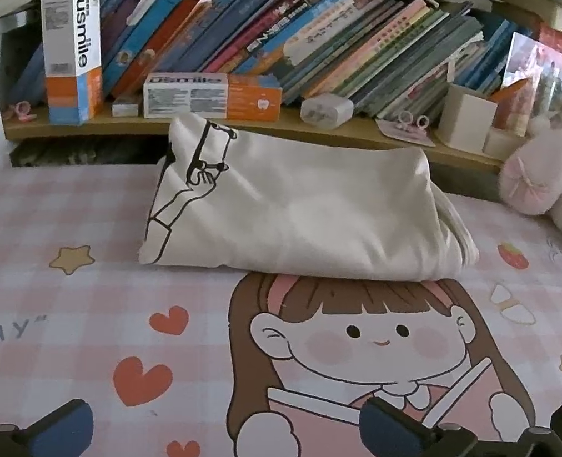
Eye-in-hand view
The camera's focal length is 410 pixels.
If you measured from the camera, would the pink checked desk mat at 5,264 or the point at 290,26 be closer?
Of the pink checked desk mat at 5,264 and the point at 290,26, the one in front from the camera's view is the pink checked desk mat at 5,264.
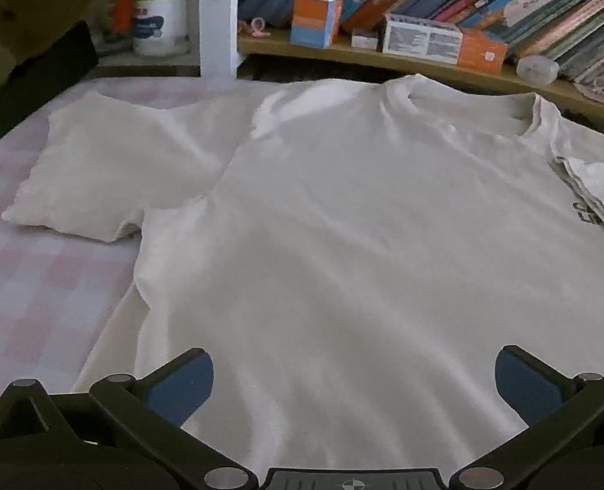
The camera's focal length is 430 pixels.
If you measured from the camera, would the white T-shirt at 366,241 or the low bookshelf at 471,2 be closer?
Of the white T-shirt at 366,241 and the low bookshelf at 471,2, the one in front from the camera's view is the white T-shirt.
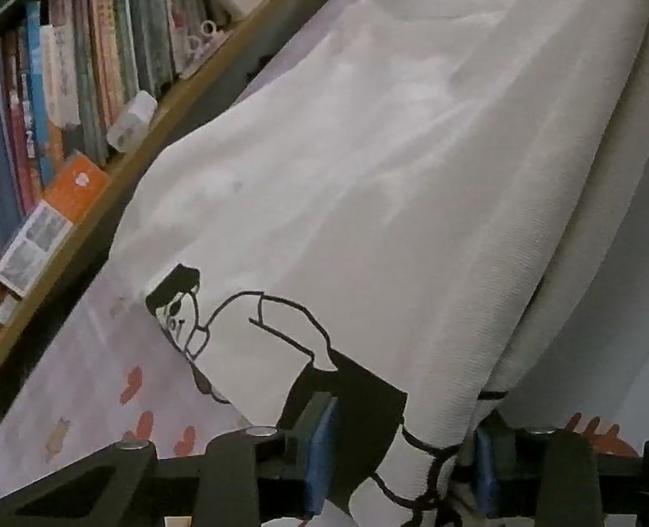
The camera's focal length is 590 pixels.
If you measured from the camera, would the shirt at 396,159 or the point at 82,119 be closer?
Of the shirt at 396,159 and the point at 82,119, the one in front from the camera's view is the shirt at 396,159.
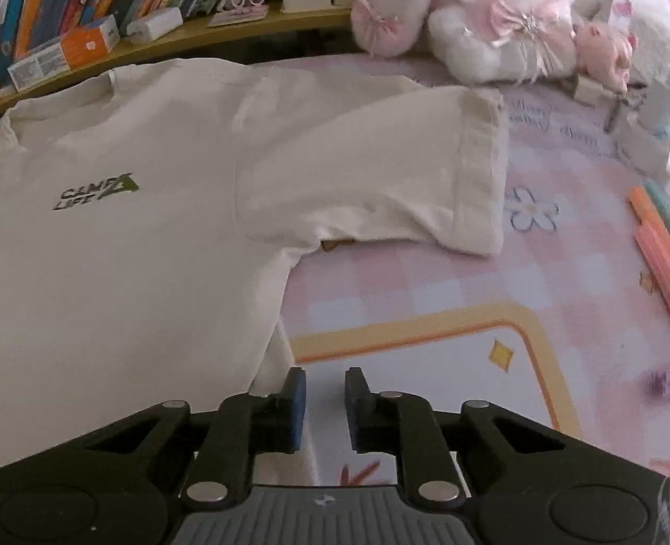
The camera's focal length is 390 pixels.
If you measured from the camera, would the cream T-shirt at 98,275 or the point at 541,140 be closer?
Of the cream T-shirt at 98,275 and the point at 541,140, the one in front from the camera's view is the cream T-shirt at 98,275.
